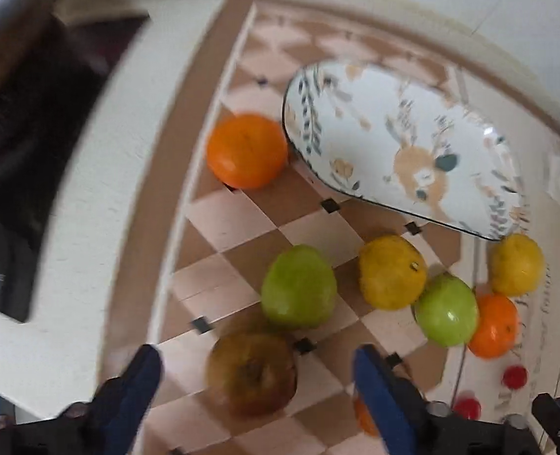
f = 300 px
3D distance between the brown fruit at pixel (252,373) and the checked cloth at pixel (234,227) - 11.8 centimeters
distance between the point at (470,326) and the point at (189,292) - 22.7 centimeters
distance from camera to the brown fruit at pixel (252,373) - 16.9 centimeters
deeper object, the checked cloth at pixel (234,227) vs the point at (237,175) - the checked cloth at pixel (234,227)
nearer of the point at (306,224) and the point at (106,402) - the point at (106,402)
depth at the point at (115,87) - 27.3 centimeters
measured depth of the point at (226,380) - 16.8 centimeters
